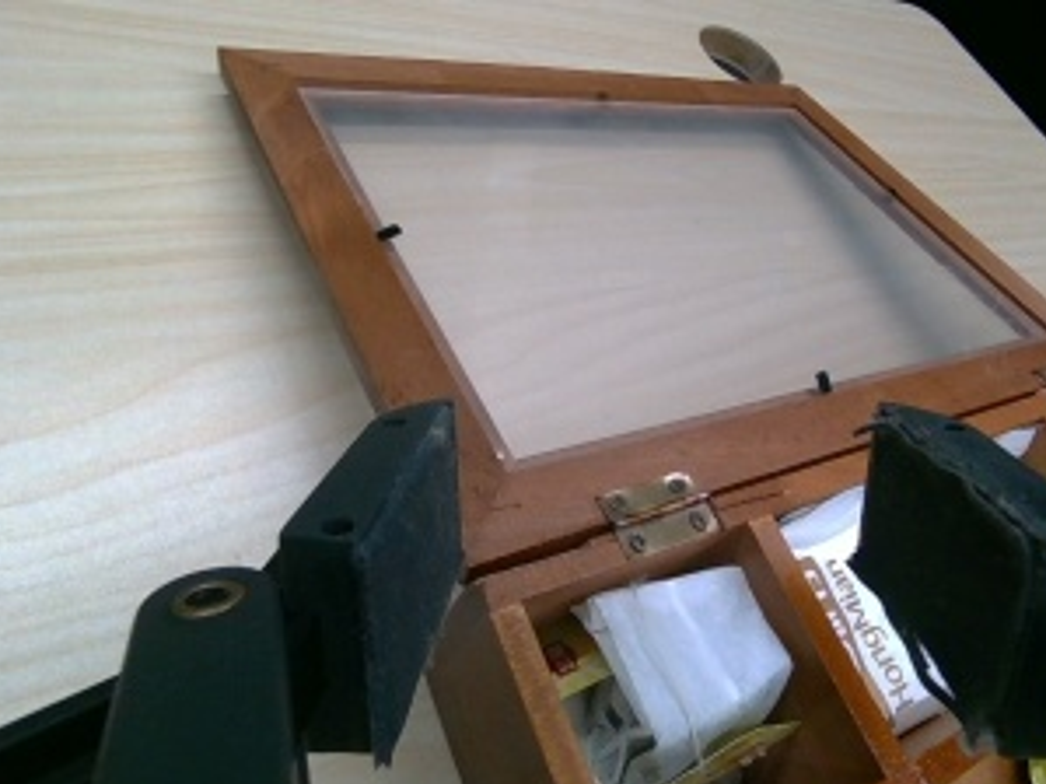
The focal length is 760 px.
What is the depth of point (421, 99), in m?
0.26
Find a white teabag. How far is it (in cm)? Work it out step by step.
Position in the image: (687, 638)
Endpoints: (668, 577), (709, 751)
Apparent size = sqrt((709 - 668)**2 + (751 - 577)**2) = 179 px
True size ~ 3.5 cm
Distance from the camera = focal length * true size / apparent size = 760 * 3.5 / 179 = 14.9 cm
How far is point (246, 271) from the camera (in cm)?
20.9
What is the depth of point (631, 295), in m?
0.27
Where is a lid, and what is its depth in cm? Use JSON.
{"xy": [641, 267], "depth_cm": 27.6}
